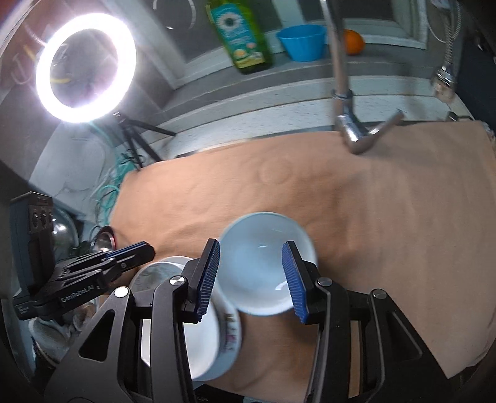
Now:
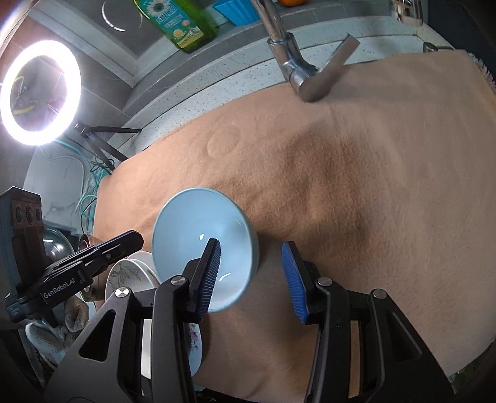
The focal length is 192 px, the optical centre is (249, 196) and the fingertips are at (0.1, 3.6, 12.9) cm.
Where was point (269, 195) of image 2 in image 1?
[317, 225]
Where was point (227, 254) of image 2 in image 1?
[270, 270]
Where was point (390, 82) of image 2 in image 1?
[417, 146]
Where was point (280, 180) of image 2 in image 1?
[326, 215]
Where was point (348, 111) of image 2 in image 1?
[383, 167]
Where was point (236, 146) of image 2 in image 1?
[289, 178]
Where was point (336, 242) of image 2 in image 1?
[362, 268]
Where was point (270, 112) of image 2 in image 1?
[322, 156]
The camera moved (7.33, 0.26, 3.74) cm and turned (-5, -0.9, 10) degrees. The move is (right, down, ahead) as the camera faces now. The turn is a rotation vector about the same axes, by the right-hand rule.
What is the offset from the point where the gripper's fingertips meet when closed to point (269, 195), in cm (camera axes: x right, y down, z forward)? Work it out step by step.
Same point in image 1: (317, 225)
Lens distortion: too large to triangulate
Estimated depth ≈ 19.8 cm
Right of the camera = (x − centre x) × depth ÷ focal length = (269 − 249) × 19.8 ÷ 192 = 2.1 cm
Down from the camera = (y − centre y) × depth ÷ focal length = (195 − 196) × 19.8 ÷ 192 = -0.1 cm
Offset = (right, down, depth) − fingertips = (2.1, -0.1, 19.8) − (0.1, 3.6, 12.9) = (2.0, -3.7, 6.9) cm
If I closed now, would that point be between the fingertips? no
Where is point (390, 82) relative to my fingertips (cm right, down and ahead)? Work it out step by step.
Same point in image 1: (417, 146)
Lens distortion: too large to triangulate
Estimated depth ≈ 15.7 cm
Right of the camera ≈ 17.6 cm
Down from the camera ≈ -14.2 cm
Offset = (right, down, depth) − fingertips = (17.6, -14.2, 15.7) − (0.1, 3.6, 12.9) = (17.5, -17.8, 2.8) cm
If I closed now, would that point be between the fingertips? no
